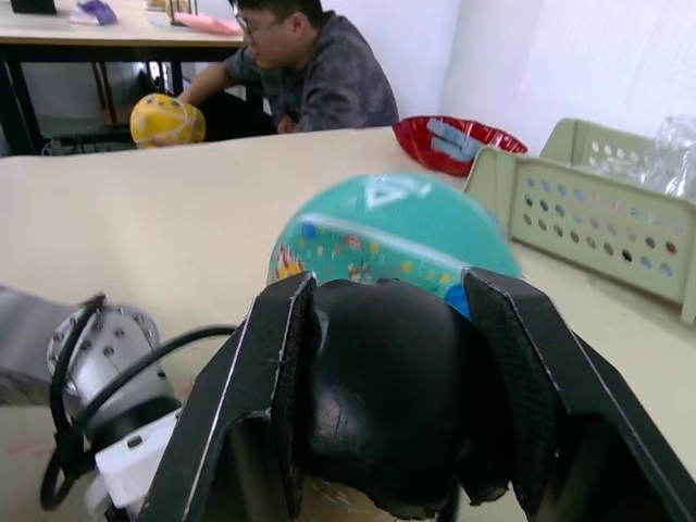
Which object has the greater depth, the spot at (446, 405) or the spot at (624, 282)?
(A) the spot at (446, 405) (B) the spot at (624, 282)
(B) the spot at (624, 282)
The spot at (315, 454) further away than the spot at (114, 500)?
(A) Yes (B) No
(B) No
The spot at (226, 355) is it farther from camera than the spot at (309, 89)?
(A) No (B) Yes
(A) No
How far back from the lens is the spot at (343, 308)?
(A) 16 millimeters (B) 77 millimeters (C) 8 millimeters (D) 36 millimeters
(B) 77 millimeters
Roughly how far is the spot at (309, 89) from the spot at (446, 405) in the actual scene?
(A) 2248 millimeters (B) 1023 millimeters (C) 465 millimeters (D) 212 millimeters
(B) 1023 millimeters
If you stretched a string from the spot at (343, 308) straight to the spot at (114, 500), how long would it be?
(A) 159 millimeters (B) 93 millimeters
(A) 159 millimeters
